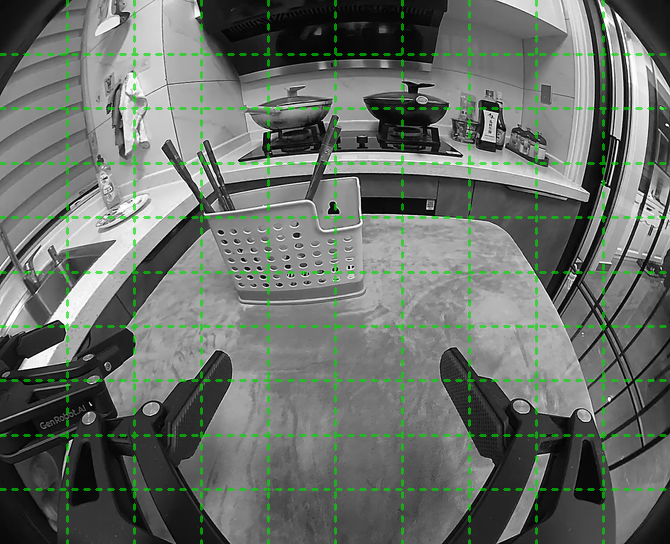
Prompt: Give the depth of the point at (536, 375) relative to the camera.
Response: about 220mm

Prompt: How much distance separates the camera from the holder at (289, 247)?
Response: about 297mm

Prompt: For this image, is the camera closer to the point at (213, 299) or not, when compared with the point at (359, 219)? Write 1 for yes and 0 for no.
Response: 0

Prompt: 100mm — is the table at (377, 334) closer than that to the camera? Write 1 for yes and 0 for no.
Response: 0

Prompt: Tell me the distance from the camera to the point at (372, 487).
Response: about 170mm

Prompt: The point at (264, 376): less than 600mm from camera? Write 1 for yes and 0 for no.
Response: 1

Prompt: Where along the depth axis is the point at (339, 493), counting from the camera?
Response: about 168mm

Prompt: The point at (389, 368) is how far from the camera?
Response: about 263mm

